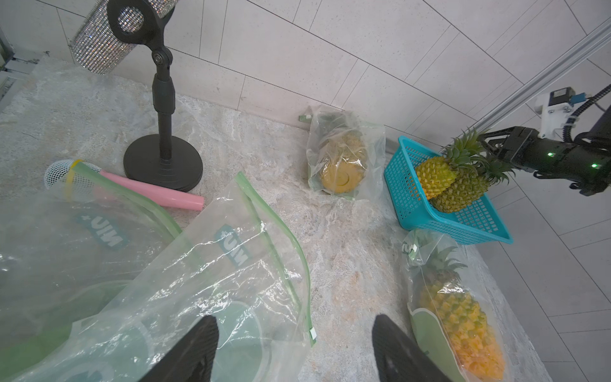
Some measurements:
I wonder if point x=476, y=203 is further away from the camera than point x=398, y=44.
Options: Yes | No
Yes
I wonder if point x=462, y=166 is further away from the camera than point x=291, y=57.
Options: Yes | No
Yes
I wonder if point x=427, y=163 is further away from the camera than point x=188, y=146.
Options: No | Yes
Yes
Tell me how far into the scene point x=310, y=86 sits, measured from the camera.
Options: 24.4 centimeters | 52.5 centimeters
52.5 centimeters
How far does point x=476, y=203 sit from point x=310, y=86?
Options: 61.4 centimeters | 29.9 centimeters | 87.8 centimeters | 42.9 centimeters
61.4 centimeters
